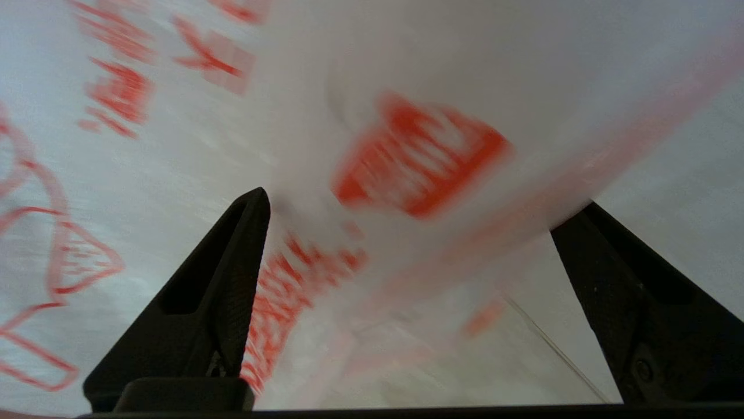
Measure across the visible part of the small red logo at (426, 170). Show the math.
Actual span: about 4.9 cm
Opposite edges: (360, 137), (463, 189)
Apparent span = sqrt((463 - 360)^2 + (189 - 137)^2) = 115 px
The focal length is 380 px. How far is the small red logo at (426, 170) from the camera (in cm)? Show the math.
Depth = focal length * actual span / apparent span = 380 * 4.9 / 115 = 16.2 cm
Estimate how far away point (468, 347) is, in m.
0.218
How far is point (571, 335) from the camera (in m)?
0.203
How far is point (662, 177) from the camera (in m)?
0.145
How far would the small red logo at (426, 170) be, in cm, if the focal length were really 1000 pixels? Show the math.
Depth = focal length * actual span / apparent span = 1000 * 4.9 / 115 = 42.6 cm
